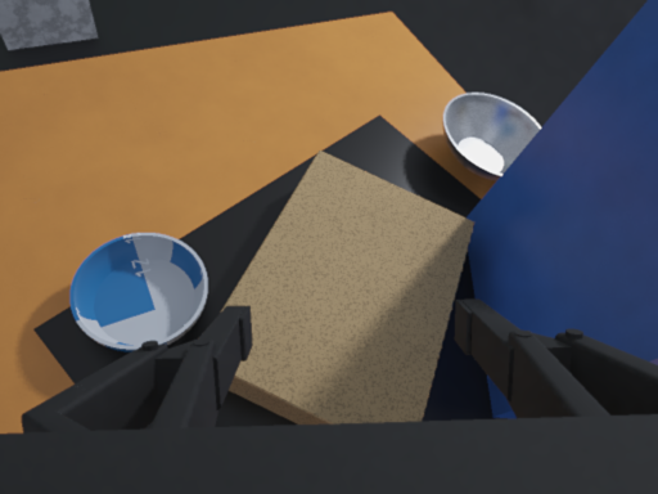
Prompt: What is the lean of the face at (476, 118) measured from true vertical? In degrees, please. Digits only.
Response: 47

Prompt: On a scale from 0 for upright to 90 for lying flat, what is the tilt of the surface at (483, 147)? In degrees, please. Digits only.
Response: 88

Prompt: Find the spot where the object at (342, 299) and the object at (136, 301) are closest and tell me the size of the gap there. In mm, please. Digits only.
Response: 12

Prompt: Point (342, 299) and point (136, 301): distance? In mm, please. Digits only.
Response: 121

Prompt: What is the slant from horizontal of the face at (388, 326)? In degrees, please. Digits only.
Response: 0

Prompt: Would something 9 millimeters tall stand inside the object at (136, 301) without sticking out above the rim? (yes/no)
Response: yes

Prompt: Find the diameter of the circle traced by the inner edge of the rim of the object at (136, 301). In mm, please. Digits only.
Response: 67

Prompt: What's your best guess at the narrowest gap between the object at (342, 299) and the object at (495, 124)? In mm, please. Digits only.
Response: 56

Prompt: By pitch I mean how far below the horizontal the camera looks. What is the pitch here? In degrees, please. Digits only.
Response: 57

